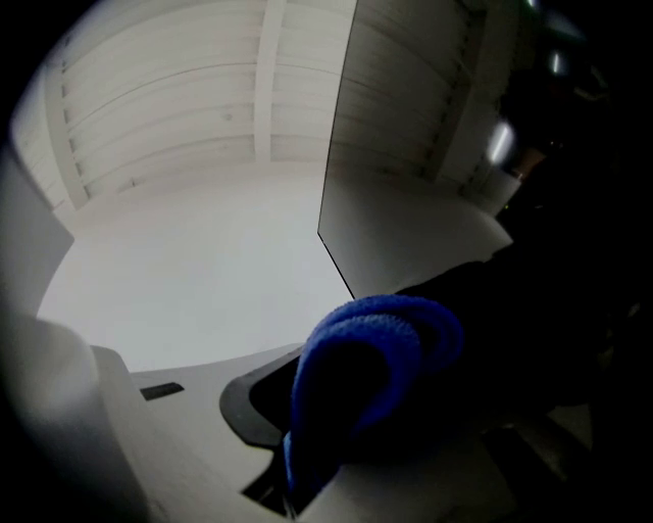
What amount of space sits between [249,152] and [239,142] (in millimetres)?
117

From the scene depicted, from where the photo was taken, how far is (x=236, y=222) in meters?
0.344

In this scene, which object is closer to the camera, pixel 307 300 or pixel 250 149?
pixel 307 300

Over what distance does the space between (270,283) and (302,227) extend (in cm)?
16.8

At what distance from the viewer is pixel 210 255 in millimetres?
263

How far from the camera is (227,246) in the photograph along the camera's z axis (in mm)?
285

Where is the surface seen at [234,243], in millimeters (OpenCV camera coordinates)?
(-197, -41, 294)

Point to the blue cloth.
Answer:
(357, 373)

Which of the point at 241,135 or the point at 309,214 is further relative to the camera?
the point at 241,135

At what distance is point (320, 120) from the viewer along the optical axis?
35.80 inches

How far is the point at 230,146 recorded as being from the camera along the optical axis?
809 millimetres

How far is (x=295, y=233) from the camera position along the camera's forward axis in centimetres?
33.9

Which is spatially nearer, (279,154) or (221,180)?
(221,180)

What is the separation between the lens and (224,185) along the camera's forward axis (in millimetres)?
496

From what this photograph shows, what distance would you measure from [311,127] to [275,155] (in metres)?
0.388

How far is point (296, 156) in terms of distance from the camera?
885mm

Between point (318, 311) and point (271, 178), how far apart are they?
23.14 inches

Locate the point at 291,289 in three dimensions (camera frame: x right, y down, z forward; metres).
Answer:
(-0.059, 0.043, 0.240)
